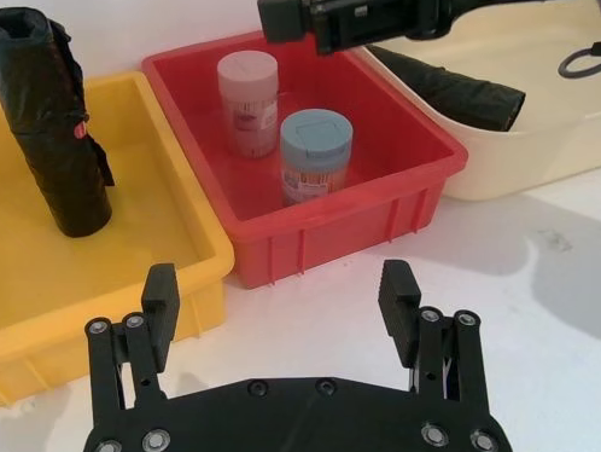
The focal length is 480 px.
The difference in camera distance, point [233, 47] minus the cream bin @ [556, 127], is 9.6 cm.
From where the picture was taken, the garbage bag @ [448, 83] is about 46.1 cm away.
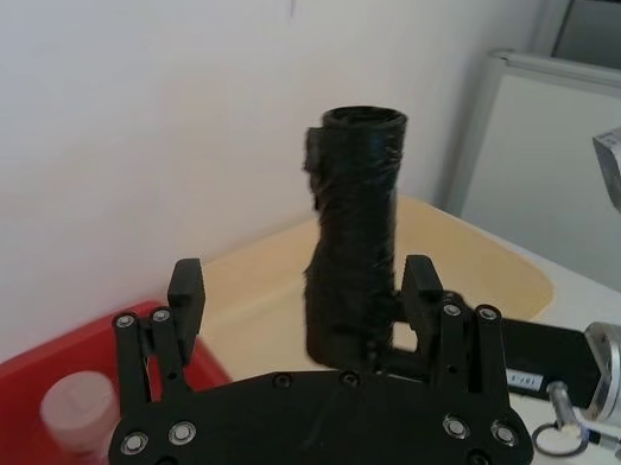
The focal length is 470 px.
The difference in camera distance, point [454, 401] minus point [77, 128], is -22.6 cm.
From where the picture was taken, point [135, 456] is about 10.2 cm away.
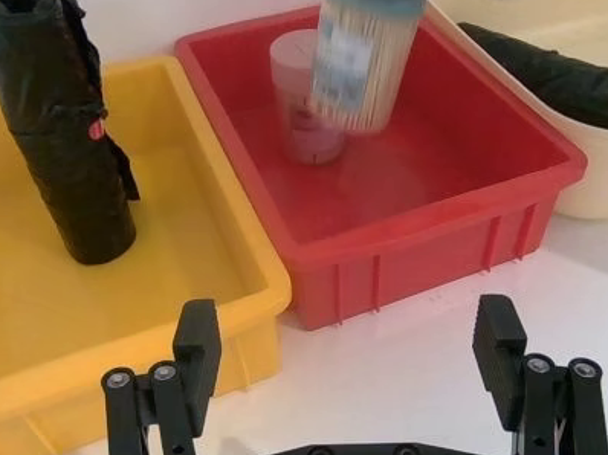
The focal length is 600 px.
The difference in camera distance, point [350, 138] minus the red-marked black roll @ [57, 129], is 15.0 cm.
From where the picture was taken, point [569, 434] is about 13.0 cm away.
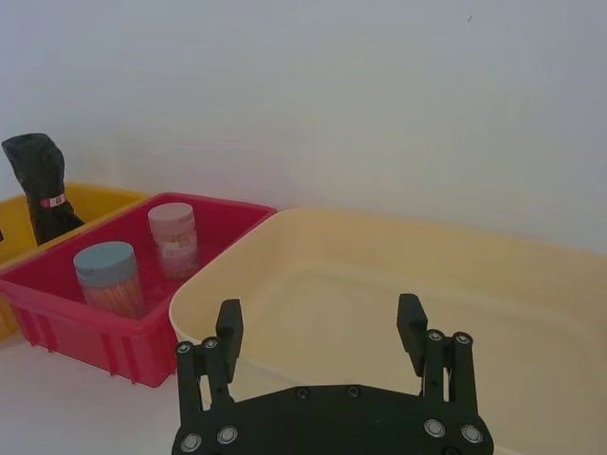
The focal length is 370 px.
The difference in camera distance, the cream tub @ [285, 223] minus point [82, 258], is 11.7 cm.
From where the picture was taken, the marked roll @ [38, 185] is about 41.5 cm away.
